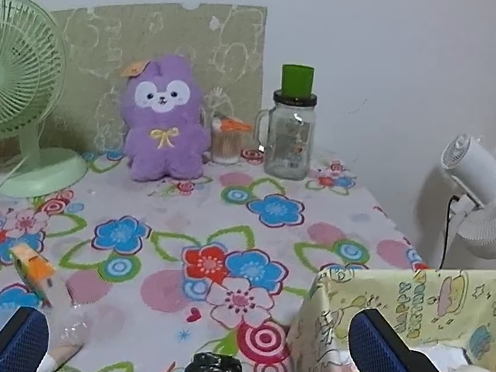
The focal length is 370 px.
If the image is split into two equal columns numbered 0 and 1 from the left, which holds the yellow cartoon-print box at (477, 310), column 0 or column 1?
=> Column 1.
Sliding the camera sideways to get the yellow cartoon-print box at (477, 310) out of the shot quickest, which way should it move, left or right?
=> Left.
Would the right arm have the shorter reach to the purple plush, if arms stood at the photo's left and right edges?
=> No.
